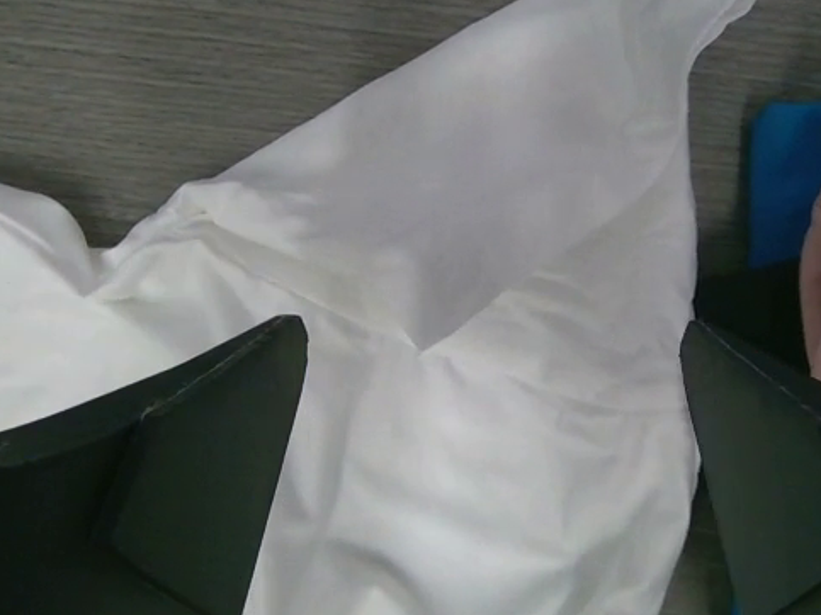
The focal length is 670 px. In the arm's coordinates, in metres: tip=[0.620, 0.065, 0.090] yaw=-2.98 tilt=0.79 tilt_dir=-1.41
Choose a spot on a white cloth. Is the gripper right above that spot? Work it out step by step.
White cloth: at (475, 233)
Going straight down, the gripper lands at: (491, 305)
Offset right in the image ≈ -0.005 m
Offset up in the image ≈ 0.020 m
Image right, in the arm's axes = (cos(yaw), sin(yaw)) = (cos(-2.98), sin(-2.98)) = (-0.987, -0.161)
Image up, in the arm's axes = (-sin(yaw), cos(yaw)) = (0.161, -0.987)
Move = offset right × image right + offset up × image up = -0.005 × (-0.987, -0.161) + 0.020 × (0.161, -0.987) = (0.008, -0.019) m
Goal = tip + move = (0.620, 0.065) + (0.008, -0.019) = (0.628, 0.046) m
Length of the move = √(0.008² + (-0.019)²) = 0.021 m
Lined up (within 0.02 m)? 0.021 ≥ 0.02, so no
